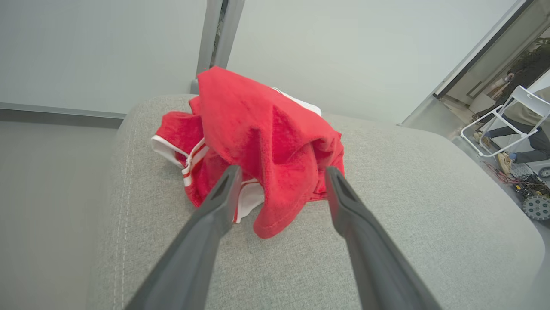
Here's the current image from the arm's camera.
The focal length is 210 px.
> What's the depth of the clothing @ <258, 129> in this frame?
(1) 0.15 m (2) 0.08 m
1
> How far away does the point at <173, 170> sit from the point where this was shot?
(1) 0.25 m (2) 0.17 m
1
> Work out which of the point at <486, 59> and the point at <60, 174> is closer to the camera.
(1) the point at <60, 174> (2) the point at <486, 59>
1
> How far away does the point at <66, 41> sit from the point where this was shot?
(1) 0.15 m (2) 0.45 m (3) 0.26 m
2
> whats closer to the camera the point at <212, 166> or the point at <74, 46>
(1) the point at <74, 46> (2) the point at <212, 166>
2
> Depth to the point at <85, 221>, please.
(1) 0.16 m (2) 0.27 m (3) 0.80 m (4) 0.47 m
4
